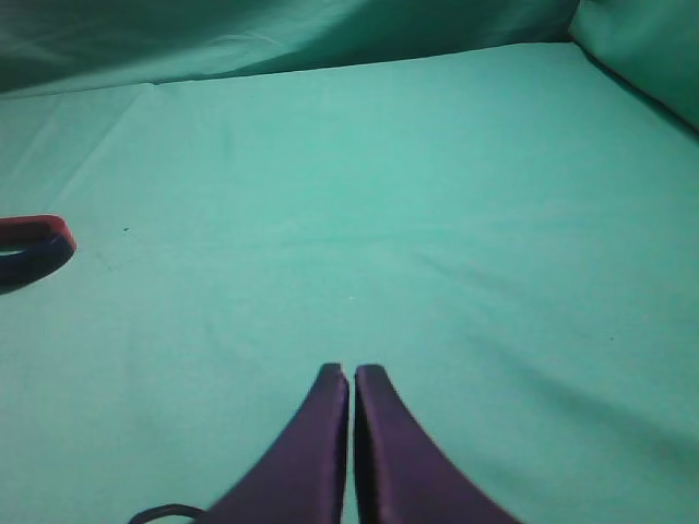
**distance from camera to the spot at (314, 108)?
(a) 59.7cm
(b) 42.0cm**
(a)

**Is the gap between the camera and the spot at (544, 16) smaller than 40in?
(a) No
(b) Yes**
(b)

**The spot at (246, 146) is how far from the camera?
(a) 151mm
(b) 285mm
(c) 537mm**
(c)

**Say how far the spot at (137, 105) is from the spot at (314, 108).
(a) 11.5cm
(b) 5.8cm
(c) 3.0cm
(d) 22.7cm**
(d)

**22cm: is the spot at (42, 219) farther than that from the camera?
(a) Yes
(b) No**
(a)

